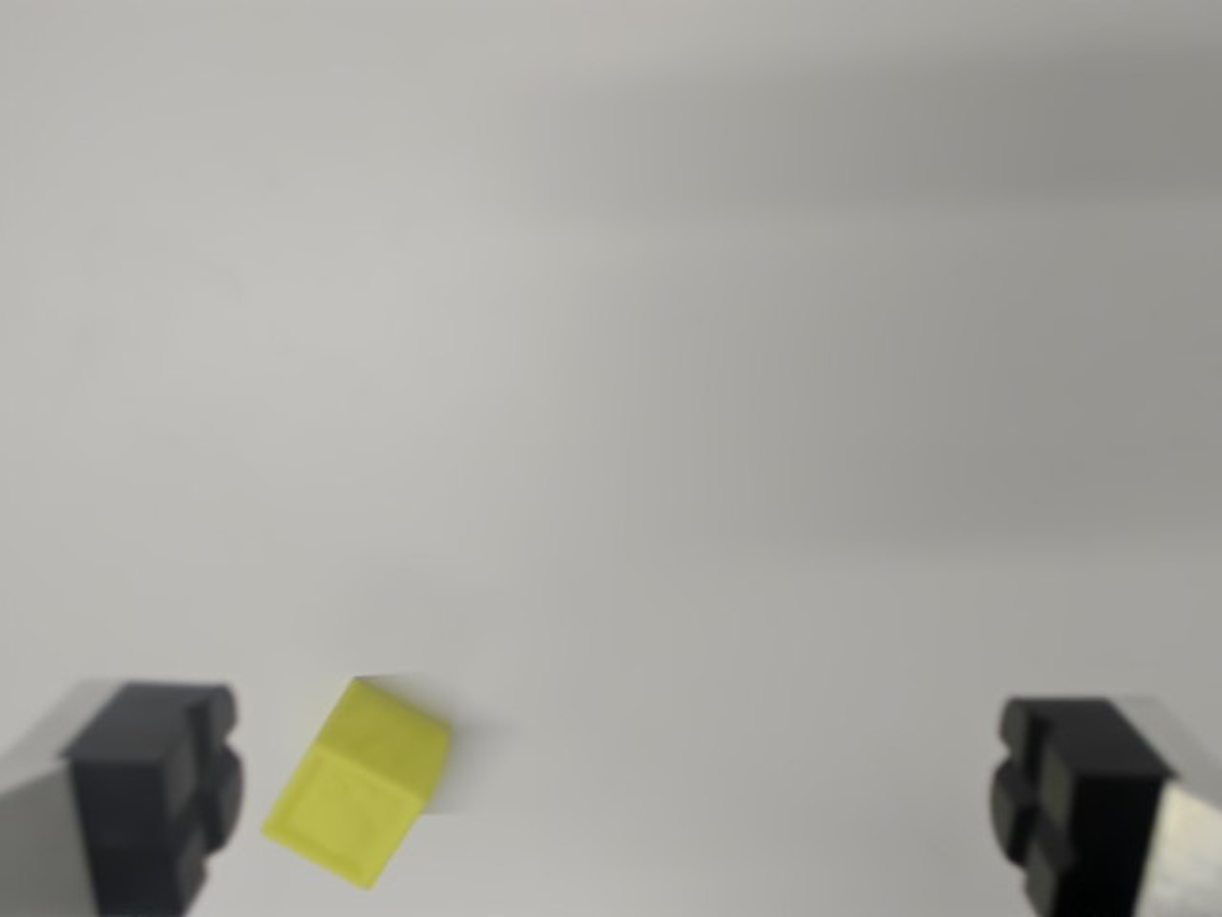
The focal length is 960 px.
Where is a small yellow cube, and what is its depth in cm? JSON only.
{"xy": [359, 786], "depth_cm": 41.2}
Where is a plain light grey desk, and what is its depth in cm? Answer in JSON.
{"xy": [629, 383], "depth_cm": 41.7}
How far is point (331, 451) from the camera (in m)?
0.430
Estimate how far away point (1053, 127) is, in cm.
38.3
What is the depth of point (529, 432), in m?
0.424
